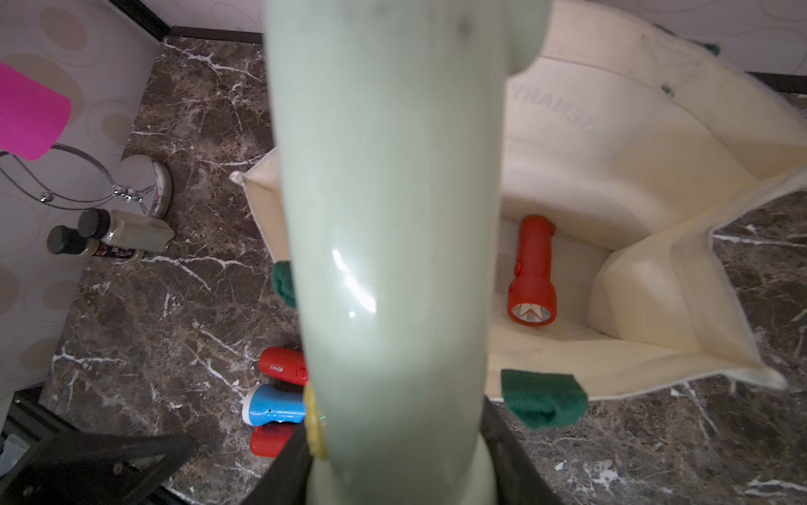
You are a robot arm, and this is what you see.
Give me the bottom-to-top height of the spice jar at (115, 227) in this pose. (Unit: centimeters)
10.7 centimetres
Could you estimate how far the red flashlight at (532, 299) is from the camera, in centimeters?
27.2 centimetres
